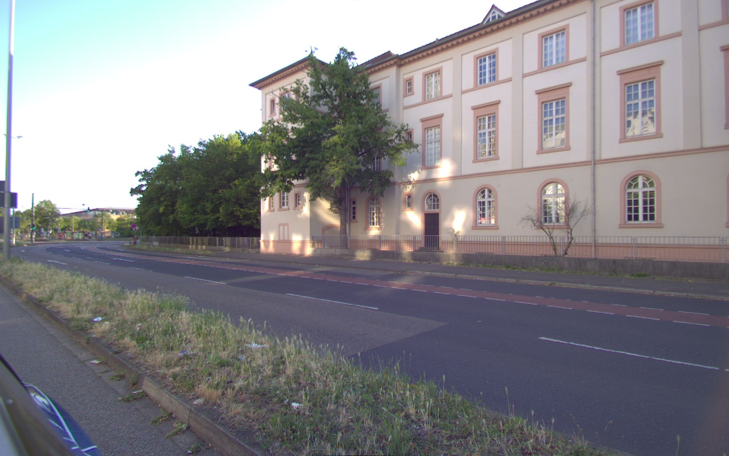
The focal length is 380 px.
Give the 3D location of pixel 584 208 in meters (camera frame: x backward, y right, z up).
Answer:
(-18.01, 10.72, 0.84)

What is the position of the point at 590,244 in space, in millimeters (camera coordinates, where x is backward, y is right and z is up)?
(-17760, 10849, -812)

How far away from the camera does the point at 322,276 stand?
48.6 feet

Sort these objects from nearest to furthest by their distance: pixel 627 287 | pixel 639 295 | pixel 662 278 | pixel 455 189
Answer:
pixel 639 295, pixel 627 287, pixel 662 278, pixel 455 189

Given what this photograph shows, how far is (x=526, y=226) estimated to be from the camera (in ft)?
65.0

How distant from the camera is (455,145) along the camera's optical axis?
22.6 metres

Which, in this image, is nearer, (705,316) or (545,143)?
(705,316)

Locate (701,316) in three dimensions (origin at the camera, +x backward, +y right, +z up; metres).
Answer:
(-7.24, 6.55, -1.66)

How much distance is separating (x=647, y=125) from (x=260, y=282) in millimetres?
17628

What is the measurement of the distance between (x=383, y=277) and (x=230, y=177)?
82.7ft

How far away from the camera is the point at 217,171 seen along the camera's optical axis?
118 ft

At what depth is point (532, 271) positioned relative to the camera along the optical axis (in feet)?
50.3

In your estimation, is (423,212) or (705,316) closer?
(705,316)

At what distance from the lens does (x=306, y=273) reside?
1594cm

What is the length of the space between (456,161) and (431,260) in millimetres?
7004

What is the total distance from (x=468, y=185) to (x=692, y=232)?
10.1 m

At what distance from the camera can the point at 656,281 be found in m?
12.0

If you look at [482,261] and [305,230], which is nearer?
[482,261]

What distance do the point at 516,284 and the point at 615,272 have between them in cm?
425

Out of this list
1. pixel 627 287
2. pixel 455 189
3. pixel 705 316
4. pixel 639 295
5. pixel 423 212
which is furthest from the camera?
pixel 423 212

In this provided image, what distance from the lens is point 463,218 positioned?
875 inches

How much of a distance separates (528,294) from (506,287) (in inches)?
57.3

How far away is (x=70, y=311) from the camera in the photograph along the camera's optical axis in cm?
634
